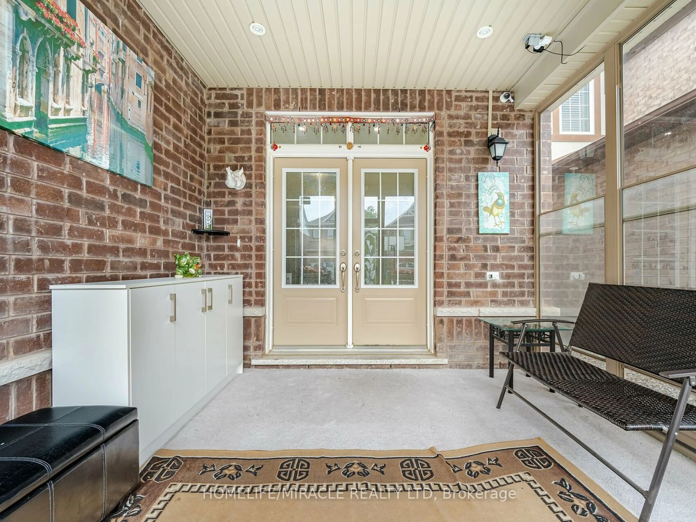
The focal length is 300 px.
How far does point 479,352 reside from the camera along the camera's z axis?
3257 millimetres

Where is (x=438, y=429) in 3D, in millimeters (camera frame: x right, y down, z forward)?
(629, 1163, 2028)

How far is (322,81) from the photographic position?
3.22 meters

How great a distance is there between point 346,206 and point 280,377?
1.99m

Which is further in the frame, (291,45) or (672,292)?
(291,45)

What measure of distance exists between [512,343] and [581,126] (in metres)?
2.11

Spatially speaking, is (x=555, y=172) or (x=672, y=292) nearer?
(x=672, y=292)

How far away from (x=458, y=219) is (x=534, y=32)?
1.74m

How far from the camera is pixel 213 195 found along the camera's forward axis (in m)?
3.38

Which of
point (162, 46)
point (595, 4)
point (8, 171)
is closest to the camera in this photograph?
point (8, 171)

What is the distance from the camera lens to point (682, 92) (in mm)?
1767

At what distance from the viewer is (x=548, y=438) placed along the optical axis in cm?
188

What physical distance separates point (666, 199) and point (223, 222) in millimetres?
3805

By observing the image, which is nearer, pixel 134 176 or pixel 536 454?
pixel 536 454

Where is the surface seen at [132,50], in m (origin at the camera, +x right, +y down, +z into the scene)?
(-1.59, -1.56, 2.27)

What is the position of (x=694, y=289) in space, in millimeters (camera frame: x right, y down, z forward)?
(2091, 173, 1707)

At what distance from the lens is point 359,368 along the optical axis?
3204 millimetres

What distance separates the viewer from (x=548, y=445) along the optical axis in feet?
5.95

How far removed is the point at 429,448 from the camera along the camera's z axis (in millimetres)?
1813

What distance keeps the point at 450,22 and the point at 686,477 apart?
335 cm

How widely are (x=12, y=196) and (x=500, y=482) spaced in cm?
281

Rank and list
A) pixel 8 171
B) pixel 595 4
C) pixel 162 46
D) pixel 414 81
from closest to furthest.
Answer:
pixel 8 171, pixel 595 4, pixel 162 46, pixel 414 81

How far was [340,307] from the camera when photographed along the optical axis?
11.5 ft
